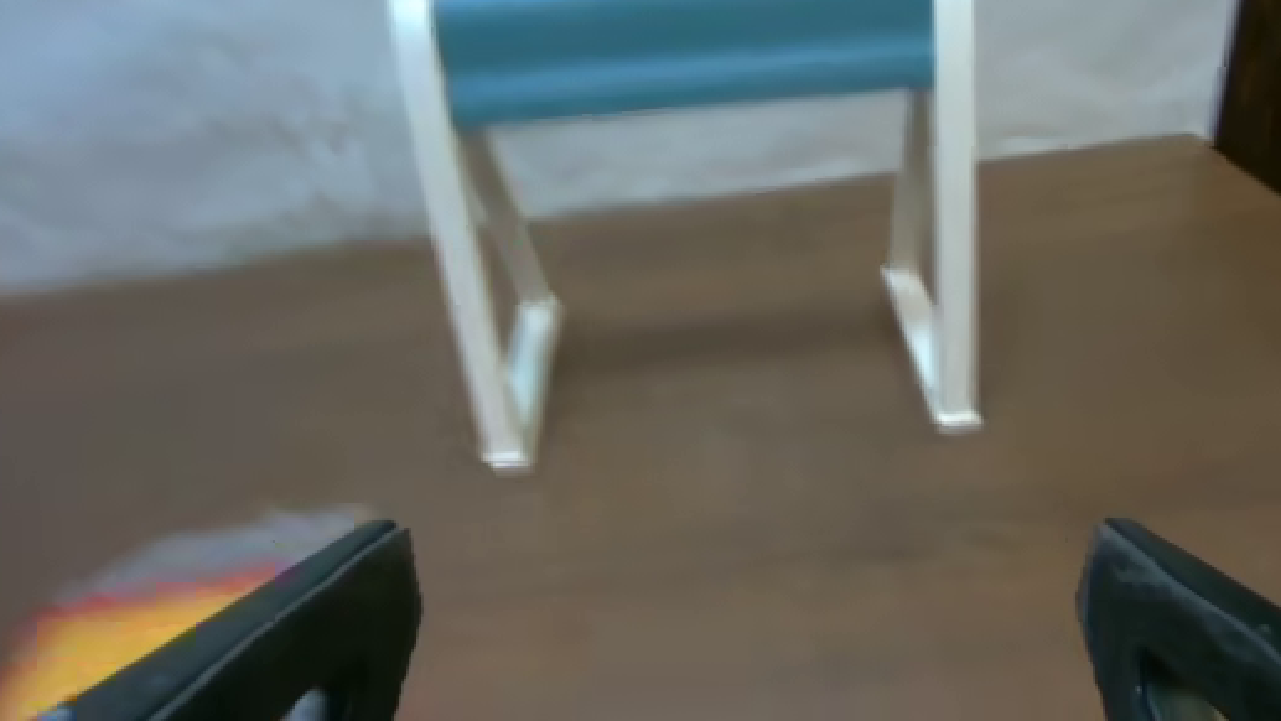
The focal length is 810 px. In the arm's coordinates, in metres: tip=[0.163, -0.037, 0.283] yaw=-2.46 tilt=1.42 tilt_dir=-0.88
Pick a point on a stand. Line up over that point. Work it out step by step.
Stand: at (704, 38)
Where the gripper would land: below the picture
Gap right in the picture ≈ -0.032 m
Gap up in the picture ≈ 0.343 m
Picture right, in the arm's axes = (cos(yaw), sin(yaw)) = (cos(-2.46), sin(-2.46)) = (-0.777, -0.630)
Picture up, in the arm's axes = (-sin(yaw), cos(yaw)) = (0.630, -0.777)
Move = gap right × picture right + gap up × picture up = -0.032 × (-0.777, -0.630) + 0.343 × (0.630, -0.777) = (0.241, -0.246) m
Goal = tip + move = (0.163, -0.037) + (0.241, -0.246) = (0.404, -0.283) m
Length of the move = √(0.241² + (-0.246)²) = 0.344 m
Lined up to begin with (within 0.02 m)? 0.344 ≥ 0.02, so no
